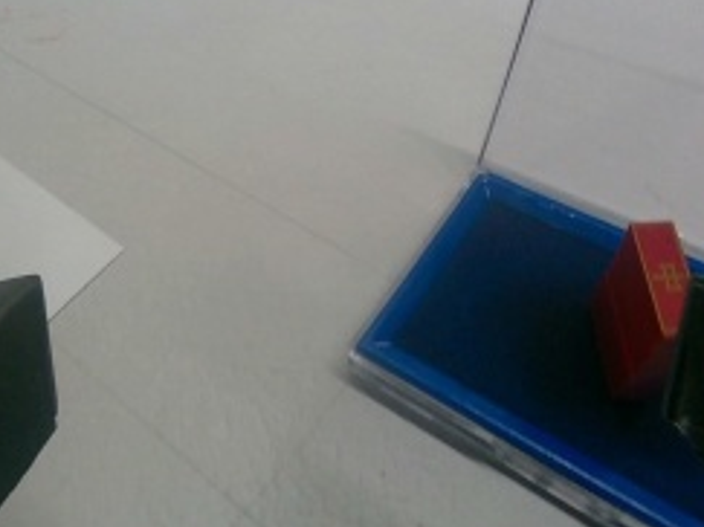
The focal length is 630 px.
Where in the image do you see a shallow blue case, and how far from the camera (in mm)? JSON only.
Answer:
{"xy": [496, 334], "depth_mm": 197}

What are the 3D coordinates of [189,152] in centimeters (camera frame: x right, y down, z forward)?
(-7.1, -4.8, 26.8)

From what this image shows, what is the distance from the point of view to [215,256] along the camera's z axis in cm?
23.8

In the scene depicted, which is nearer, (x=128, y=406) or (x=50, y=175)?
(x=128, y=406)

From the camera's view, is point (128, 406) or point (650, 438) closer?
point (650, 438)

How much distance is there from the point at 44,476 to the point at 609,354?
0.18 metres

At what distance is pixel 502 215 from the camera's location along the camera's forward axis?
0.724ft

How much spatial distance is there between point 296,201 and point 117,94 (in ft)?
0.38

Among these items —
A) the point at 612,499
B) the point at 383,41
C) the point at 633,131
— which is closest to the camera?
the point at 612,499

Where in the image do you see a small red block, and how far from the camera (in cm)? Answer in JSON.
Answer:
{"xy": [644, 308], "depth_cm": 16.4}

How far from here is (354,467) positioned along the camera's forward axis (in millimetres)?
193

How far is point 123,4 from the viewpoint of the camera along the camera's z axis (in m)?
0.33

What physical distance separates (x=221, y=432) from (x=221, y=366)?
0.92 inches

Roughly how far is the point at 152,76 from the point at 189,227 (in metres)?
0.10

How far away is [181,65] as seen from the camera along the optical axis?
0.30 m

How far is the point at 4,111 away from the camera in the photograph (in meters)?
0.29

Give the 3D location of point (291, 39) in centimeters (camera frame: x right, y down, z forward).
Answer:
(-3.0, -10.9, 30.4)

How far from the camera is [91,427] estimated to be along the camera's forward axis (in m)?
0.20

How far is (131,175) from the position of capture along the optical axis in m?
0.26
